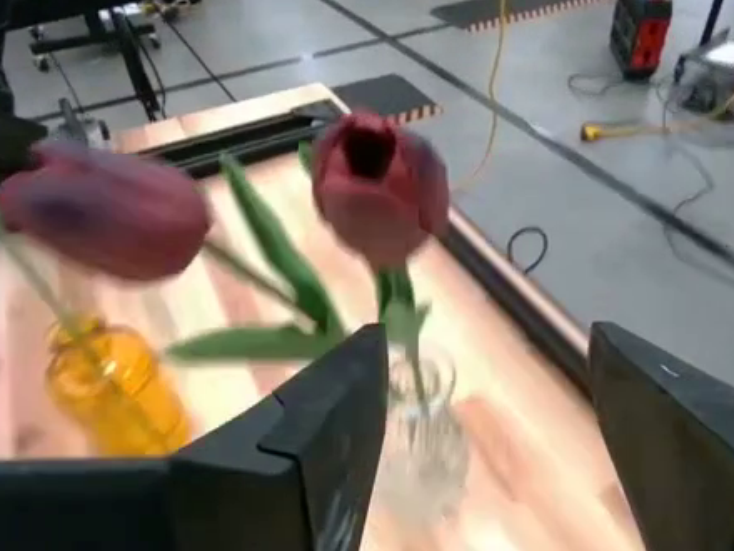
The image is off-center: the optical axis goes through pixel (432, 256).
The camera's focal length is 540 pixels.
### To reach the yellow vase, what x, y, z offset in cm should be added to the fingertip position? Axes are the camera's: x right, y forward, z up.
(-22.0, 22.8, -6.2)

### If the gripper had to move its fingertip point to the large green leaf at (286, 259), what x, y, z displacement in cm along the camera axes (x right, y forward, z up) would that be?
(-6.7, 9.1, 1.8)

